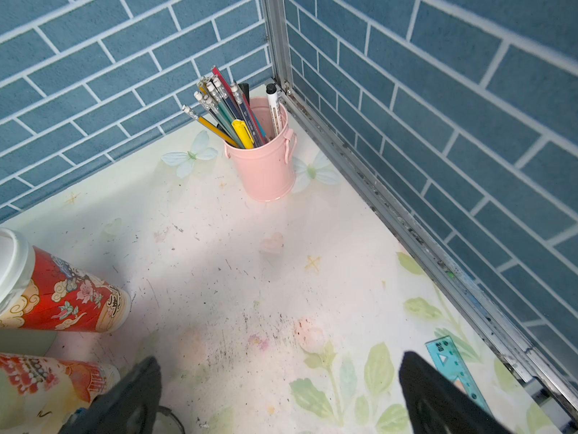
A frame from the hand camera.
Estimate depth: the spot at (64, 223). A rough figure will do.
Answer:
18 in
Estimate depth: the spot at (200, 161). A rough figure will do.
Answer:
19 in
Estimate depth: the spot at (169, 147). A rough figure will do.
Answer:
20 in
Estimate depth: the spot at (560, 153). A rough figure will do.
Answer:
8 in
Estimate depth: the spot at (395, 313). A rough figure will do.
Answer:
12 in
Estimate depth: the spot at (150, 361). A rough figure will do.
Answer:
3 in
